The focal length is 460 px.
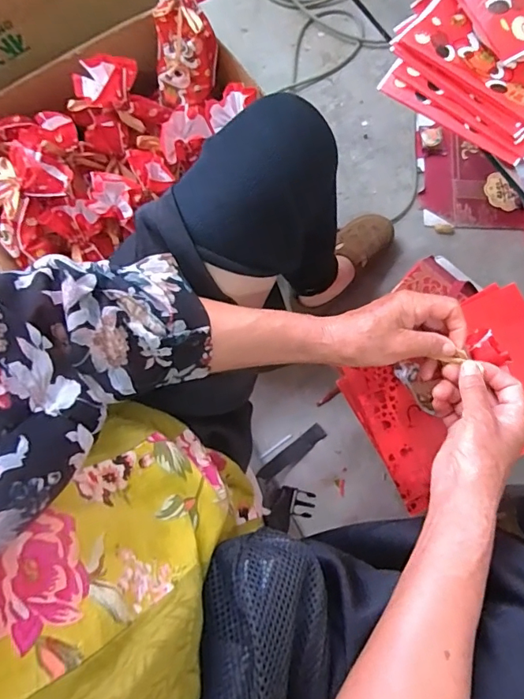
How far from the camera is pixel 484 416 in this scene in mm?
350

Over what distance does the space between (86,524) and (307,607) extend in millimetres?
164

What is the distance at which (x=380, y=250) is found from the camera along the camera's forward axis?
77.3 centimetres

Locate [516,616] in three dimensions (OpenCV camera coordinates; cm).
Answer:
(17.7, 18.0, 31.0)

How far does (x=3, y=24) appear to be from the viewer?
2.010 ft

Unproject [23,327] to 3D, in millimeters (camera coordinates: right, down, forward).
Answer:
(-133, -17, 299)

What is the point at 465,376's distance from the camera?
1.250 feet

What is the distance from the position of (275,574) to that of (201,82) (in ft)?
1.984

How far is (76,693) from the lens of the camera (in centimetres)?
24.9

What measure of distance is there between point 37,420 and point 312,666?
236 mm

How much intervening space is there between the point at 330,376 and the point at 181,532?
20.30 inches

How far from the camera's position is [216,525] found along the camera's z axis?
1.223 feet

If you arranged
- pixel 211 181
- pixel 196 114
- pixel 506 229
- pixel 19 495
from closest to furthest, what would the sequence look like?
pixel 19 495
pixel 211 181
pixel 196 114
pixel 506 229

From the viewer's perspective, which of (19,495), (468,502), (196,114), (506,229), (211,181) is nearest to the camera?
(19,495)

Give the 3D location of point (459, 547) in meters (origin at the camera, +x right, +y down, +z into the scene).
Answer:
(0.137, 0.131, 0.308)

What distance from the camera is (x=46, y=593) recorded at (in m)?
0.260

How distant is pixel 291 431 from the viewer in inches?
31.86

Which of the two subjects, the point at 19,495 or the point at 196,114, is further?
the point at 196,114

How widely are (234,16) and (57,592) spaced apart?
1.138 meters

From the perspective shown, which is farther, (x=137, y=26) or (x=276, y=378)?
(x=276, y=378)

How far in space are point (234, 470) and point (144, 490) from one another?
0.111m

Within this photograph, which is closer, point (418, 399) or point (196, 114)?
point (418, 399)

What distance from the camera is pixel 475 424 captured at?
348 millimetres
